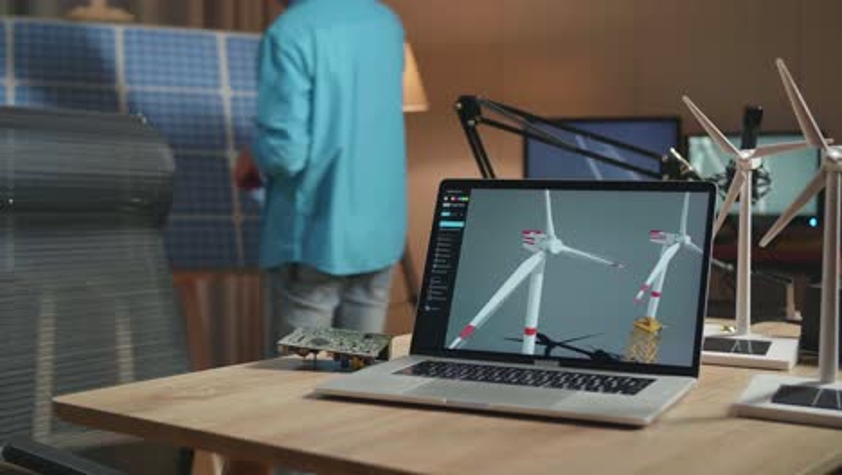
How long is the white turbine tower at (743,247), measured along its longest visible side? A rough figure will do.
I'd say 0.3 m.
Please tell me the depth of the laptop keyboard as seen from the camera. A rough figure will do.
The depth is 1.8 m.
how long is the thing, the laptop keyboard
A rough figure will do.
0.3 m or so.
